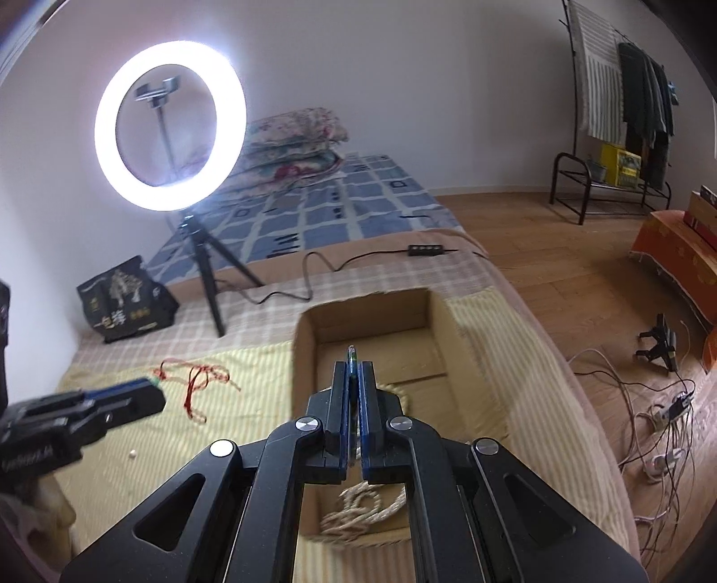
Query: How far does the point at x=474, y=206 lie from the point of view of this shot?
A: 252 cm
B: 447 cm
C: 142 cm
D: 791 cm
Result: C
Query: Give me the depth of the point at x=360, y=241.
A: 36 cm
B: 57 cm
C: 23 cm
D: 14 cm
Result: B
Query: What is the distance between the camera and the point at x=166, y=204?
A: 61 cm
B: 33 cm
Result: B
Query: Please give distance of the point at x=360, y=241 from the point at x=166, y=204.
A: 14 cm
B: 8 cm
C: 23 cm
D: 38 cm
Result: D
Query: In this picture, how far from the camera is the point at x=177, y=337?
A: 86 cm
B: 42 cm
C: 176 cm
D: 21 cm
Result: B
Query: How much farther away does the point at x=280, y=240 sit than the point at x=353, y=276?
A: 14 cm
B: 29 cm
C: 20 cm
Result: C
